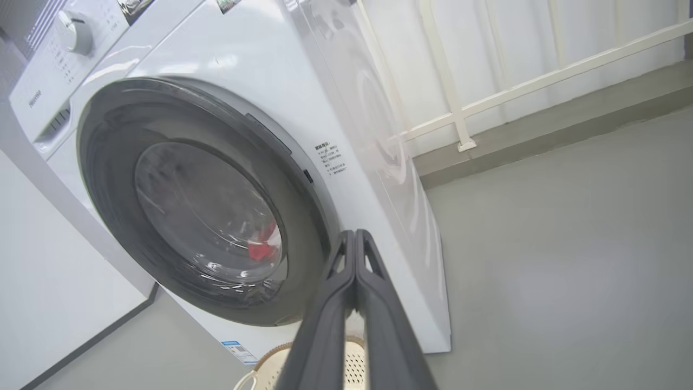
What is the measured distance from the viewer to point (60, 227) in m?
1.177

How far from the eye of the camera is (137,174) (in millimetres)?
445

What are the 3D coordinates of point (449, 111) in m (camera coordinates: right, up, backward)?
(0.432, 0.342, -1.077)

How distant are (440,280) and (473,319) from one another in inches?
4.05

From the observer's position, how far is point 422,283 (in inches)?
17.92

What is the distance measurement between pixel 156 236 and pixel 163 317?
90.6 centimetres

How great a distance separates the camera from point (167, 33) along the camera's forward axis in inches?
12.83

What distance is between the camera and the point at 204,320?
65.8cm

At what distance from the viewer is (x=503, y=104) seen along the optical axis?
1064 mm

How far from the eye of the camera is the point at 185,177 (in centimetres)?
46.7

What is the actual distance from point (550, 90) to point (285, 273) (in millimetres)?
1194

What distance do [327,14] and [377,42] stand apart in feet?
2.292

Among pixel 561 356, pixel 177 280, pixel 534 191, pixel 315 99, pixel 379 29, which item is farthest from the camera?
pixel 379 29

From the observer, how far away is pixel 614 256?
1.720 ft

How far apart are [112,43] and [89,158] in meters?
0.189

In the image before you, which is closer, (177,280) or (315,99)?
(315,99)

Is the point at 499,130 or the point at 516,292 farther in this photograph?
the point at 499,130

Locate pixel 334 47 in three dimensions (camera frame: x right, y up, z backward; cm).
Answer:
(-1.5, 22.0, -39.3)

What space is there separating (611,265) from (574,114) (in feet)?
2.159

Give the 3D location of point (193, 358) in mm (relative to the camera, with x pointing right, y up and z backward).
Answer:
(-503, -548, -864)

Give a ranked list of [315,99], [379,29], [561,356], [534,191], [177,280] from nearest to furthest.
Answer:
[315,99] < [561,356] < [177,280] < [534,191] < [379,29]

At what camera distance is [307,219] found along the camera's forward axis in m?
0.358
